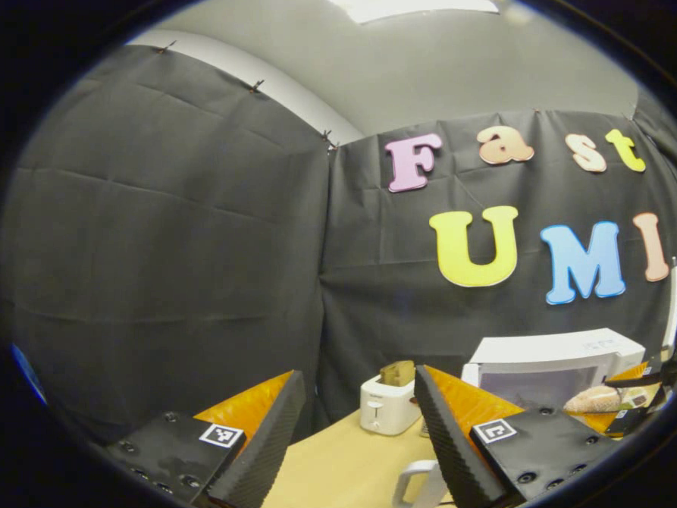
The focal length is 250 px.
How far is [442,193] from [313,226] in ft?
1.998

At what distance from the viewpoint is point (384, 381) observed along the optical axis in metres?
0.559

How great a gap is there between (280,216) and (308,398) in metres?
0.886

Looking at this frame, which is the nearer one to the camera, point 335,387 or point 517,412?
point 517,412

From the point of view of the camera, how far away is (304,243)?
1.053 metres

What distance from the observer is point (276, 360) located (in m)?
0.794

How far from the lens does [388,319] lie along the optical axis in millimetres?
901

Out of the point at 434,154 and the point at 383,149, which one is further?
the point at 383,149

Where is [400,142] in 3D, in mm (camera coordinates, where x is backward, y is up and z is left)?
(-1194, 710, -334)

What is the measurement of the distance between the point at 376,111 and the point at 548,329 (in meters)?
3.012

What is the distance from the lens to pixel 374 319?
930 millimetres

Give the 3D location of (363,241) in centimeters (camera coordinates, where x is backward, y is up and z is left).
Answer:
(-105.1, 6.2, -10.9)

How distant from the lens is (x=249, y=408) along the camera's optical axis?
87mm

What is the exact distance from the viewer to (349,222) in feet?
3.652

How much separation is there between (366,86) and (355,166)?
5.853ft

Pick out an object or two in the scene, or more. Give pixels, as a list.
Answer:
- microwave (553, 365)

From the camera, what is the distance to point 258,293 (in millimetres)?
818

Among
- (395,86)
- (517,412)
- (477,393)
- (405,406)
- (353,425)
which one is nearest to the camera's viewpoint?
(517,412)
